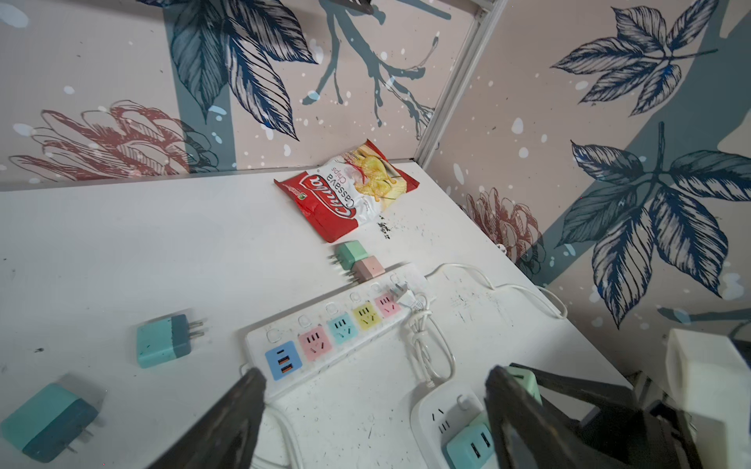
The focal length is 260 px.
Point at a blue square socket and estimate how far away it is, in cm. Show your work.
Position in the image: (282, 357)
Edge pixels: (277, 347), (290, 373)
Size in the image = √((290 - 277)² + (373 - 347)²) = 29 px
Physical size ≈ 3.3 cm
Distance = focal length · physical size / size in the image = 260 · 3.3 / 29 = 29.6 cm
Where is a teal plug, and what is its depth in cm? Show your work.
Position in the image: (162, 337)
Edge pixels: (163, 319), (175, 358)
Size in the image = √((175 - 163)² + (358 - 319)²) = 41 px
Physical size ≈ 4.5 cm
Distance = focal length · physical size / size in the image = 260 · 4.5 / 41 = 28.5 cm
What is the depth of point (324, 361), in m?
0.33
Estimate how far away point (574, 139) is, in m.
0.55
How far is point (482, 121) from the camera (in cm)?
71.0
